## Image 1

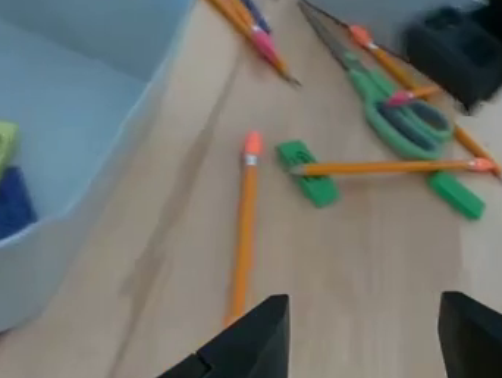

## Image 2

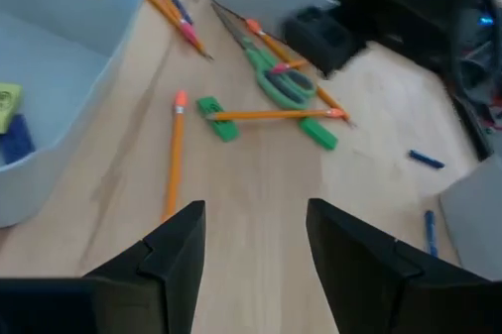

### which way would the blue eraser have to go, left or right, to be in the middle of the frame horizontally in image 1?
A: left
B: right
B: right

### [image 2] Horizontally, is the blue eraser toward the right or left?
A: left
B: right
A: left

